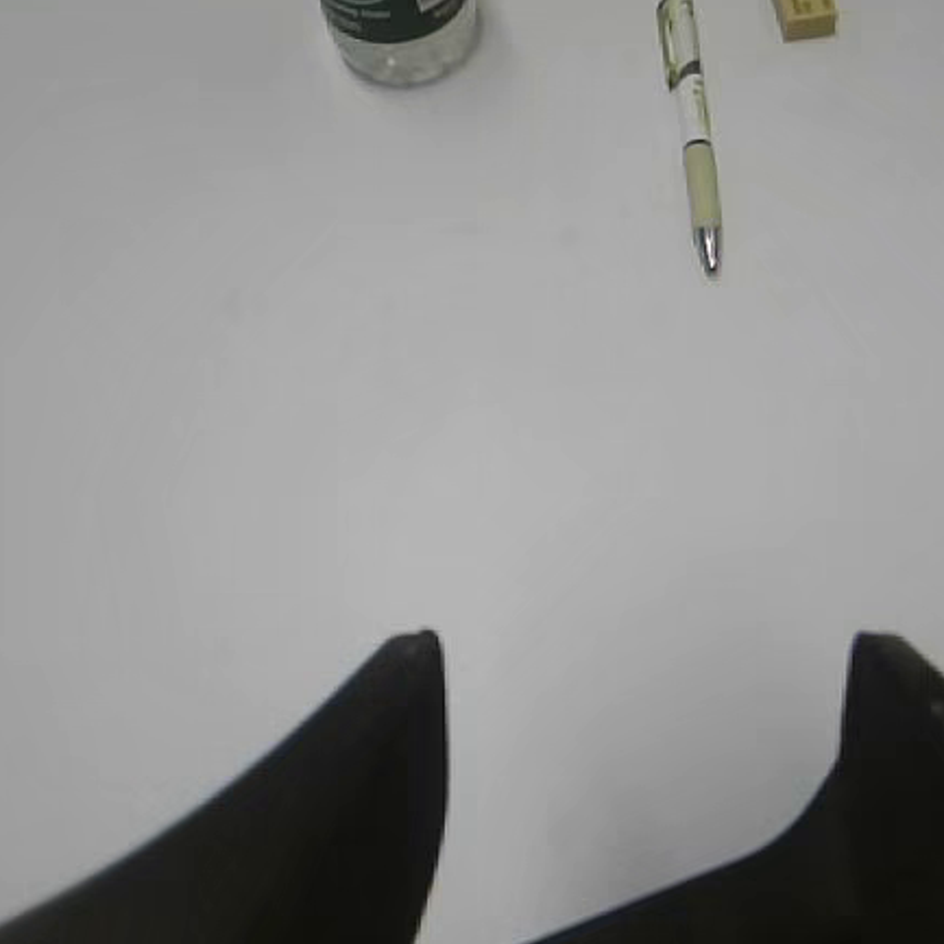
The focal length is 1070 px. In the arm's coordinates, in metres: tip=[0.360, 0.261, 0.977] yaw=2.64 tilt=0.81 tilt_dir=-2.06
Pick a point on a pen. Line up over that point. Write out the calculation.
Pen: at (692, 127)
Going straight down, the gripper lands at: (632, 841)
Error right in the picture ≈ 0.022 m
Error up in the picture ≈ 0.253 m
Picture right, in the arm's axes = (cos(yaw), sin(yaw)) = (cos(2.64), sin(2.64)) = (-0.877, 0.481)
Picture up, in the arm's axes = (-sin(yaw), cos(yaw)) = (-0.481, -0.877)
Move = error right × picture right + error up × picture up = 0.022 × (-0.877, 0.481) + 0.253 × (-0.481, -0.877) = (-0.141, -0.211) m
New position = tip + move = (0.360, 0.261) + (-0.141, -0.211) = (0.219, 0.050) m
Length of the move = √((-0.141)² + (-0.211)²) = 0.254 m
Lined up before the move (within 0.02 m)? 0.254 ≥ 0.02, so no
